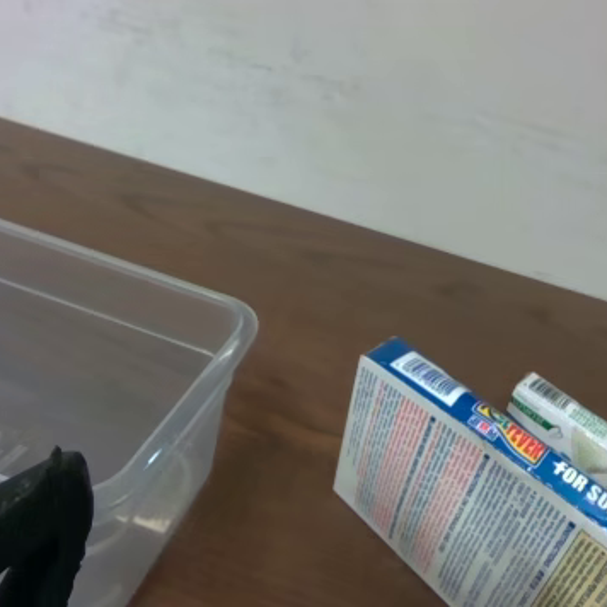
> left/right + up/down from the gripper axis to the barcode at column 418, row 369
Move 2.4 cm right and 5.9 cm down.
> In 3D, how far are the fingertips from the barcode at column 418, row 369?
Around 15.2 cm to the barcode at column 418, row 369.
